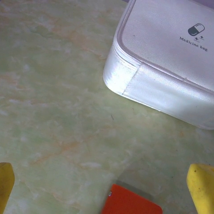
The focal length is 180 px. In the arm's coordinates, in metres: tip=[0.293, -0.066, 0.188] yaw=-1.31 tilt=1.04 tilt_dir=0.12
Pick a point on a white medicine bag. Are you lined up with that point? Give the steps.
White medicine bag: pixel (178, 67)
Where the gripper would land if it went straight down: (71, 187)
Error right in the image ≈ 0.139 m
Error up in the image ≈ 0.165 m
Image right, in the arm's axes = (cos(yaw), sin(yaw)) = (cos(-1.31), sin(-1.31)) = (0.258, -0.966)
Image up, in the arm's axes = (-sin(yaw), cos(yaw)) = (0.966, 0.258)
Move = error right * image right + error up * image up = 0.139 * (0.258, -0.966) + 0.165 * (0.966, 0.258) = (0.195, -0.092) m
New position = tip + move = (0.293, -0.066) + (0.195, -0.092) = (0.488, -0.158) m
Length of the move = sqrt(0.195^2 + (-0.092)^2) = 0.216 m
Lined up (within 0.02 m)? 0.216 >= 0.02, so no
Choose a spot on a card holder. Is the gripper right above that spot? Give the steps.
Card holder: pixel (131, 206)
Where the gripper would land if it went straight down: (71, 187)
Error right in the image ≈ 0.082 m
Error up in the image ≈ -0.022 m
Image right, in the arm's axes = (cos(yaw), sin(yaw)) = (cos(-1.31), sin(-1.31)) = (0.258, -0.966)
Image up, in the arm's axes = (-sin(yaw), cos(yaw)) = (0.966, 0.258)
Move = error right * image right + error up * image up = 0.082 * (0.258, -0.966) + (-0.022) * (0.966, 0.258) = (0.000, -0.085) m
New position = tip + move = (0.293, -0.066) + (0.000, -0.085) = (0.293, -0.151) m
Length of the move = sqrt(0.000^2 + (-0.085)^2) = 0.085 m
Lined up (within 0.02 m)? 0.085 >= 0.02, so no
